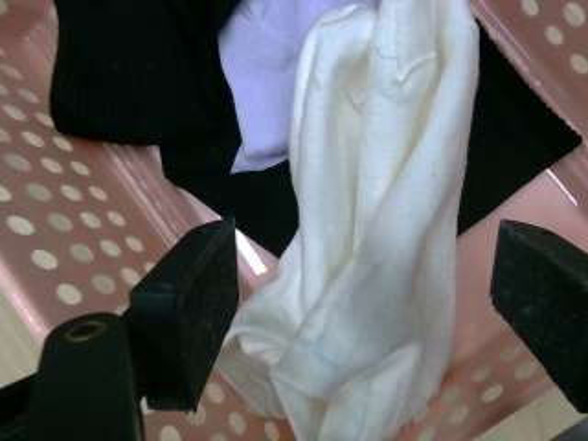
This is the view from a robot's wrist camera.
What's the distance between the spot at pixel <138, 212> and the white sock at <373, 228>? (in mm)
125
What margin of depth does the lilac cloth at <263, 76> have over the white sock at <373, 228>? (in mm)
42
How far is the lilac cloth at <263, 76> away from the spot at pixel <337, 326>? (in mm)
112
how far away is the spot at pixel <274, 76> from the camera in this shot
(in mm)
177
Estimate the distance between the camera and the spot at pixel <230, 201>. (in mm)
179
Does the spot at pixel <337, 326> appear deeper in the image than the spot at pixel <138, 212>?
No
